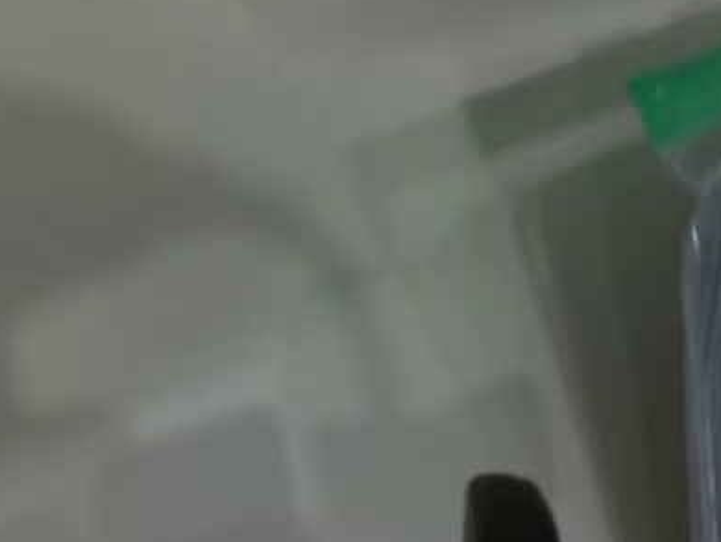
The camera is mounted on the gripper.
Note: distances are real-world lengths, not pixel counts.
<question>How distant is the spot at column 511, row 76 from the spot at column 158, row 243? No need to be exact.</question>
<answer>The vector from the spot at column 158, row 243 to the spot at column 511, row 76 has a length of 69 millimeters.</answer>
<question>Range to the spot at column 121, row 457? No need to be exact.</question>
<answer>From where the picture was taken, the spot at column 121, row 457 is about 155 millimeters away.</answer>
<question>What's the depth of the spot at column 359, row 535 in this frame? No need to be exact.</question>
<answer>From the viewpoint of this photo, the spot at column 359, row 535 is 173 millimeters away.</answer>
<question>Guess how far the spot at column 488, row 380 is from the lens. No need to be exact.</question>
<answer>The distance between the lens and the spot at column 488, row 380 is 186 millimeters.</answer>
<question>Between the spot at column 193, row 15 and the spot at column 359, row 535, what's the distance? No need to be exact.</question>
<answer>distance from the spot at column 193, row 15 to the spot at column 359, row 535 is roughly 82 millimeters</answer>
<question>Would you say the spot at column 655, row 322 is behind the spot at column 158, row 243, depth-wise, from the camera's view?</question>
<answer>Yes.</answer>
